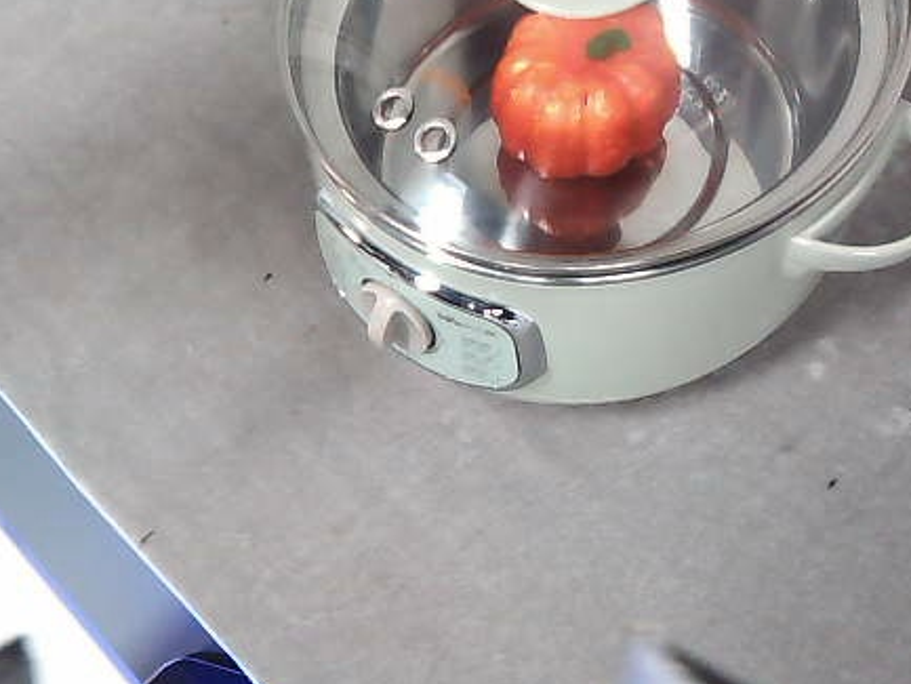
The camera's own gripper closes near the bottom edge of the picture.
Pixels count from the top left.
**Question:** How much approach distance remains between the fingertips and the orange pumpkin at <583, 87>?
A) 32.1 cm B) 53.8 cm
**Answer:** A

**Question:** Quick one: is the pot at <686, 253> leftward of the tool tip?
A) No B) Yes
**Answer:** A

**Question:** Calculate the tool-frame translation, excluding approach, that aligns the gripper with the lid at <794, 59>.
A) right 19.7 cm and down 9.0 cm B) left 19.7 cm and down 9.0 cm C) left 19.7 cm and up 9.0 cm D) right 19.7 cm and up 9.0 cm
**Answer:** D

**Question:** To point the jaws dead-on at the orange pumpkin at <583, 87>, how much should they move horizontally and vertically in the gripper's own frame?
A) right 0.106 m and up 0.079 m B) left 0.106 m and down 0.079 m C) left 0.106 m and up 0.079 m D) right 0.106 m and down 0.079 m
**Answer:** A

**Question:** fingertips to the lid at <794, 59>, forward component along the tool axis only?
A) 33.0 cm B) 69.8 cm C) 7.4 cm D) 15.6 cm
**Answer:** A

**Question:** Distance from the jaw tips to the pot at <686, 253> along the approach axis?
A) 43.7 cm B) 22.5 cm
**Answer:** B

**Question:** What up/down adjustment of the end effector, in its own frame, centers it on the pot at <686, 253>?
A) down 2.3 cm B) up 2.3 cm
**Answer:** B

